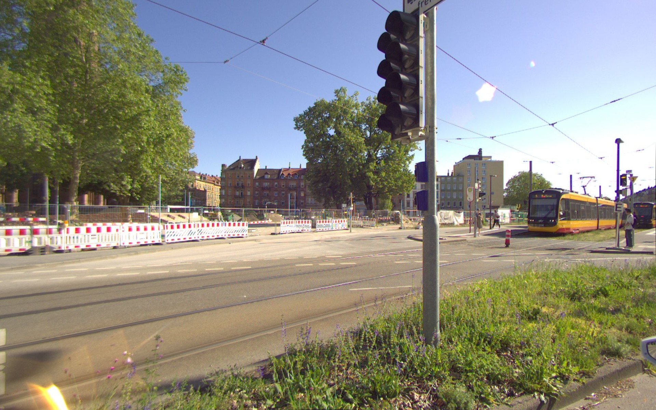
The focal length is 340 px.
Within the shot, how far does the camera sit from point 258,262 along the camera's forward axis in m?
9.80

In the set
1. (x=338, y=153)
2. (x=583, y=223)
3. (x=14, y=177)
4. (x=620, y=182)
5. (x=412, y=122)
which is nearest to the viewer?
(x=412, y=122)

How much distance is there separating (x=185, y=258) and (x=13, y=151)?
25307mm

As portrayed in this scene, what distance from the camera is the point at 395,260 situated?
407 inches

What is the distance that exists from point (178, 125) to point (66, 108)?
1117 cm

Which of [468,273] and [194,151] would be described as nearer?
[468,273]

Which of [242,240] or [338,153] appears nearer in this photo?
[242,240]

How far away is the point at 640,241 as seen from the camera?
56.8 ft

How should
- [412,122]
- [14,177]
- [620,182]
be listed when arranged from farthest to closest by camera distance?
[14,177] → [620,182] → [412,122]

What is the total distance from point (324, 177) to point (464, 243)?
134ft

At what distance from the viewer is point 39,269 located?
9.06m

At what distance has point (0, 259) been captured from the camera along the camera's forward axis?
1056 cm

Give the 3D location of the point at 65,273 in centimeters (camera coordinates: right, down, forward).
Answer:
(-657, 156, 835)

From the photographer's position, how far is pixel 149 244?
16.1m

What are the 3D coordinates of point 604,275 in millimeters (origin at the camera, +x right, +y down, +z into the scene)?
(5091, 1220, 6242)

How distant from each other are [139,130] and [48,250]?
13806 mm

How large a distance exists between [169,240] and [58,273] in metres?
11.0

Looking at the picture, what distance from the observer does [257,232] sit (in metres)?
25.7

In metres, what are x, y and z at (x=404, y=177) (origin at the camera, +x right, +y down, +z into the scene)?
(11.66, -4.62, 53.15)

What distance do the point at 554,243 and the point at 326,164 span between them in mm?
35481

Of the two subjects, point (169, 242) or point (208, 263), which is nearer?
point (208, 263)

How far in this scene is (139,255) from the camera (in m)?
12.1

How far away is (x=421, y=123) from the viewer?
10.8 ft
